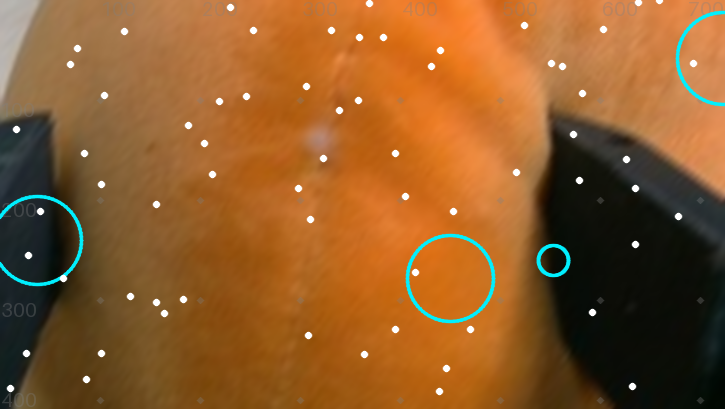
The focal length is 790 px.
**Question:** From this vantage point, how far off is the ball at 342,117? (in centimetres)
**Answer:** 7.9 centimetres

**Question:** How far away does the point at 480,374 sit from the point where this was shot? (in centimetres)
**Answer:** 8.1 centimetres

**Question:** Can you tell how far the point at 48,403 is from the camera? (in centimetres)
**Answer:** 9.0 centimetres

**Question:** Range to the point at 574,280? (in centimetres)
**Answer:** 8.6 centimetres

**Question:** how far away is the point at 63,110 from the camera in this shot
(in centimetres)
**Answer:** 8.9 centimetres

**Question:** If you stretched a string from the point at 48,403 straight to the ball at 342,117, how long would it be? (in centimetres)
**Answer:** 4.8 centimetres

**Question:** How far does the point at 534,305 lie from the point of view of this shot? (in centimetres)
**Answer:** 8.6 centimetres

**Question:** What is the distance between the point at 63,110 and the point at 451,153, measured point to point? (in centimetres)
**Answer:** 4.5 centimetres

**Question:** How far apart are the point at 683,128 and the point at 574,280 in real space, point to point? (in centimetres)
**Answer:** 2.5 centimetres

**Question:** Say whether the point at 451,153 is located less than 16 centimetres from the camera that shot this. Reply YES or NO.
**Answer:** YES

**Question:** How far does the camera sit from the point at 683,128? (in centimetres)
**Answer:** 9.7 centimetres

